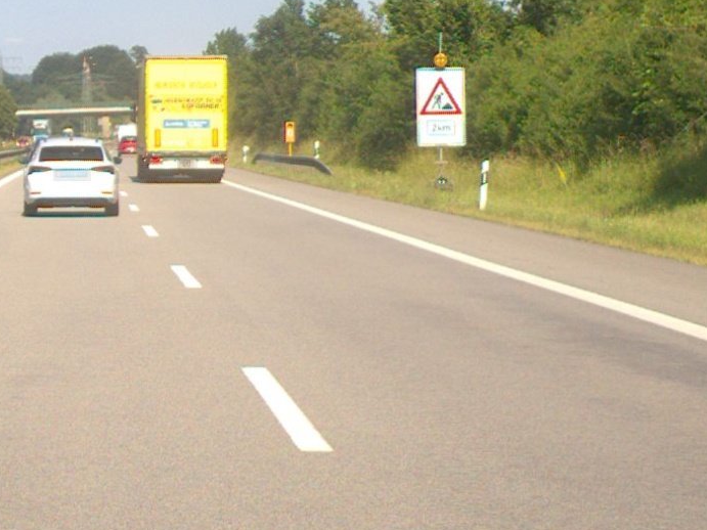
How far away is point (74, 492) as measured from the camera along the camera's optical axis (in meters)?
14.6

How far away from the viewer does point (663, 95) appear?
73.8 m

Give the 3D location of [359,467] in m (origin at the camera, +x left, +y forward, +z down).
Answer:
(-0.03, 15.84, 0.90)

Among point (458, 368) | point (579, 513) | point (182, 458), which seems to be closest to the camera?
point (579, 513)

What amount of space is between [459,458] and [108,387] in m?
4.60

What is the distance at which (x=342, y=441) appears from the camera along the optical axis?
17156 millimetres

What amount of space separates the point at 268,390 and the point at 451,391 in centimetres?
116

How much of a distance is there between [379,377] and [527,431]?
144 inches

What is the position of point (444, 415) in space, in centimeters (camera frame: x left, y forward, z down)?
(-48, 1866, 79)

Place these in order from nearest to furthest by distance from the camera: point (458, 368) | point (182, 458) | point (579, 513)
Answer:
point (579, 513) < point (182, 458) < point (458, 368)

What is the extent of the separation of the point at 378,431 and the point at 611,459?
1.63 metres

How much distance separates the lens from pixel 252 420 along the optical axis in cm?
1832

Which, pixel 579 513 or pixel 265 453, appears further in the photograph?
pixel 265 453

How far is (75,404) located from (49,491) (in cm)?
445

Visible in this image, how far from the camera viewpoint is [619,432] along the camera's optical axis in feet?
58.7

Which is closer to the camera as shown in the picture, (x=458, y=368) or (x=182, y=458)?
(x=182, y=458)

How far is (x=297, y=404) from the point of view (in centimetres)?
1922

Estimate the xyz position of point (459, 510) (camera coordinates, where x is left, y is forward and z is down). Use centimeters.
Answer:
(-42, 1410, 97)

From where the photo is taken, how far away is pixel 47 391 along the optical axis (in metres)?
19.8

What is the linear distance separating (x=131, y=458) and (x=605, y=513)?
281 centimetres

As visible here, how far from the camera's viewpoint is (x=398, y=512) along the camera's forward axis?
14011 mm

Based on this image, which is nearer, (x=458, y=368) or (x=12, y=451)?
(x=12, y=451)

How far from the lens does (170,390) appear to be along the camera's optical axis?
790 inches
